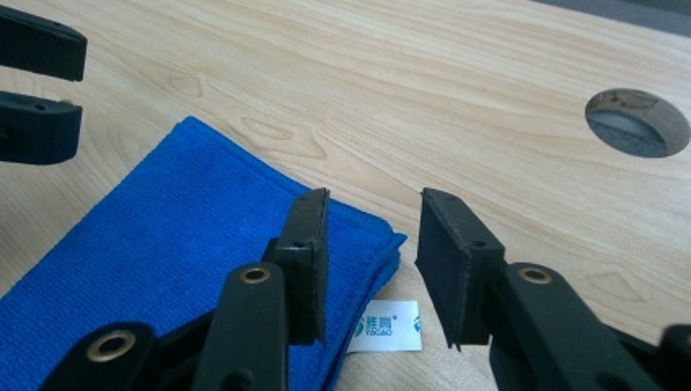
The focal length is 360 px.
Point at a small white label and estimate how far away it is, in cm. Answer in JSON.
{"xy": [387, 329], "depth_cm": 14.7}
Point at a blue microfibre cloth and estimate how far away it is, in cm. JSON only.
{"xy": [186, 224], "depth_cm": 17.3}
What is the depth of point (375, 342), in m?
0.145
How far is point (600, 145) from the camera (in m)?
0.185
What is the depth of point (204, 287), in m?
0.156
